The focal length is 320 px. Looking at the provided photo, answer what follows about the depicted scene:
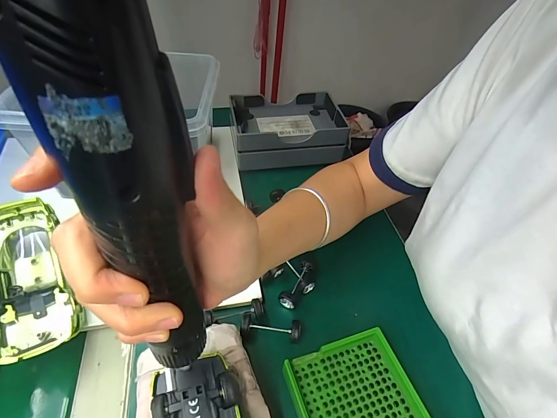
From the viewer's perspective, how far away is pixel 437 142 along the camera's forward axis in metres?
0.252

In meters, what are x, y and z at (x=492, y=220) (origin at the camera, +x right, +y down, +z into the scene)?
(0.134, 0.007, 0.202)

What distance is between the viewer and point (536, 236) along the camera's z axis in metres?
0.181

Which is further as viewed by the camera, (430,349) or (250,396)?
(430,349)

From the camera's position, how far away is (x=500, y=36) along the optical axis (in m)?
0.211

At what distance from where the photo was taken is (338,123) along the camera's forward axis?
1.513 feet

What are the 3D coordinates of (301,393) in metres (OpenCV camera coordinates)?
(0.018, 0.147, 0.256)

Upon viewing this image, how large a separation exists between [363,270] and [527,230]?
0.187 meters

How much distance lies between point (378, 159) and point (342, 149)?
0.486ft

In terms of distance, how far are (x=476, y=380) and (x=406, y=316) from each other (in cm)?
9.9

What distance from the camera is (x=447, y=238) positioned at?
0.761ft

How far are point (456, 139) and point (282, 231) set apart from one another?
147mm

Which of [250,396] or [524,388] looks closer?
[524,388]

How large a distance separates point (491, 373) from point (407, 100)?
134.9cm

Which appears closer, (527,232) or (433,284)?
(527,232)

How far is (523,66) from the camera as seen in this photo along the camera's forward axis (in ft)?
0.631

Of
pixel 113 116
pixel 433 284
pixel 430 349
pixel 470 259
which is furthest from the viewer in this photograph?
pixel 430 349

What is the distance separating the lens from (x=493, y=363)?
0.668 feet

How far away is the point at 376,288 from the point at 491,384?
0.143 m

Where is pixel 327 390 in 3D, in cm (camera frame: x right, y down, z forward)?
(4.0, 14.6, 25.9)

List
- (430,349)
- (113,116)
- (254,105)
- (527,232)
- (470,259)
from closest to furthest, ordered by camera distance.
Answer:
(113,116)
(527,232)
(470,259)
(430,349)
(254,105)

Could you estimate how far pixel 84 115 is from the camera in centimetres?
8.3

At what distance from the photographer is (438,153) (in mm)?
257
